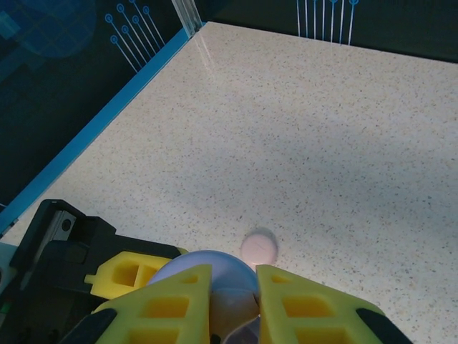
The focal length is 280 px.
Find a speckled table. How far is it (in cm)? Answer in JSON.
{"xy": [322, 129], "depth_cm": 46.7}
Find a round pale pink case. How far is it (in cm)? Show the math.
Pixel: (258, 246)
Opposite edges: (241, 255), (276, 245)
Span in pixels = sqrt((276 - 241)**2 + (255 - 245)**2) = 36 px
Real span ~ 4.8 cm
Depth = focal length * real span / span in pixels = 280 * 4.8 / 36 = 37.3 cm
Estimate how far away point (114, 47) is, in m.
0.650
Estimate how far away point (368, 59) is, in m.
0.517
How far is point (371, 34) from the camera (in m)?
0.512
